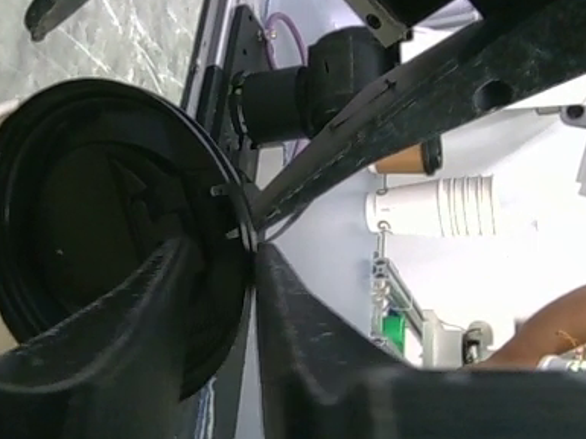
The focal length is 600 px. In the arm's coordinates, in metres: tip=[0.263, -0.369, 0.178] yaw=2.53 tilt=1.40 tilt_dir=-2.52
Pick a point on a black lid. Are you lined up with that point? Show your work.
Black lid: at (99, 171)
Going straight down, the gripper lands at: (193, 255)
Offset right in the image ≈ -0.011 m
Offset up in the image ≈ 0.023 m
Image right, in the arm's axes = (cos(yaw), sin(yaw)) = (cos(2.53), sin(2.53)) = (-0.819, 0.574)
Image up, in the arm's axes = (-sin(yaw), cos(yaw)) = (-0.574, -0.819)
Move = offset right × image right + offset up × image up = -0.011 × (-0.819, 0.574) + 0.023 × (-0.574, -0.819) = (-0.004, -0.025) m
New position = tip + move = (0.263, -0.369) + (-0.004, -0.025) = (0.259, -0.394) m
Length of the move = √((-0.004)² + (-0.025)²) = 0.025 m
Lined up (within 0.02 m)? 0.025 ≥ 0.02, so no
